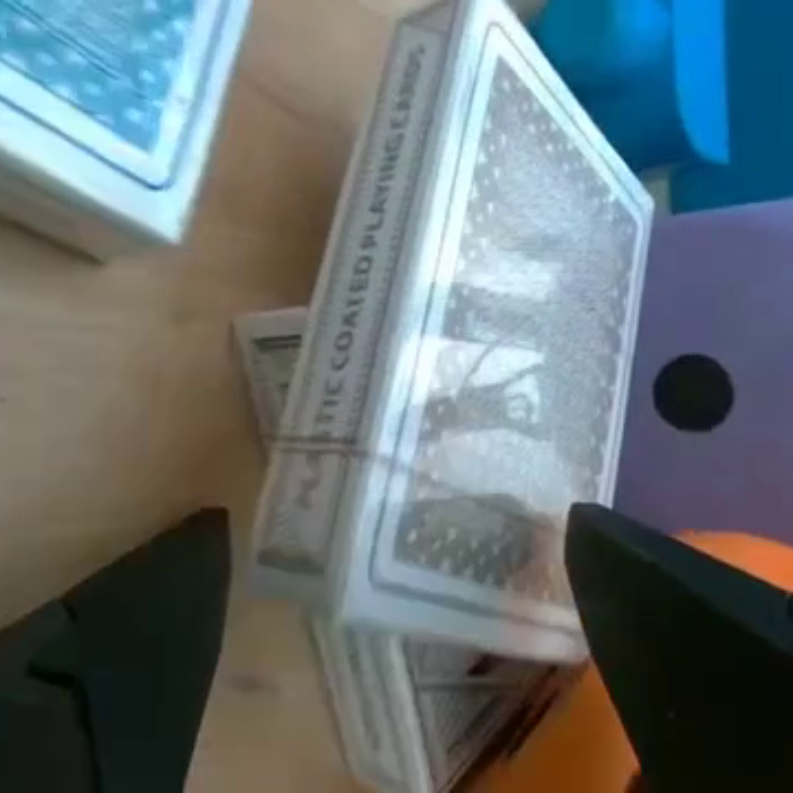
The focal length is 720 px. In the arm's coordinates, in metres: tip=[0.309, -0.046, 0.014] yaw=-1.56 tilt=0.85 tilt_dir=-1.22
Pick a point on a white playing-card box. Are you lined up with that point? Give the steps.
White playing-card box: pixel (468, 377)
Where the gripper would land, going straight down: (395, 528)
Error right in the picture: about -0.002 m
Error up in the picture: about 0.024 m
Picture right, in the arm's axes = (cos(yaw), sin(yaw)) = (cos(-1.56), sin(-1.56)) = (0.011, -1.000)
Picture up, in the arm's axes = (-sin(yaw), cos(yaw)) = (1.000, 0.011)
Move = error right * picture right + error up * picture up = -0.002 * (0.011, -1.000) + 0.024 * (1.000, 0.011) = (0.024, 0.002) m
New position = tip + move = (0.309, -0.046) + (0.024, 0.002) = (0.333, -0.044) m
Distance to move = sqrt(0.024^2 + 0.002^2) = 0.024 m
Lined up (within 0.02 m)? 0.024 >= 0.02, so no
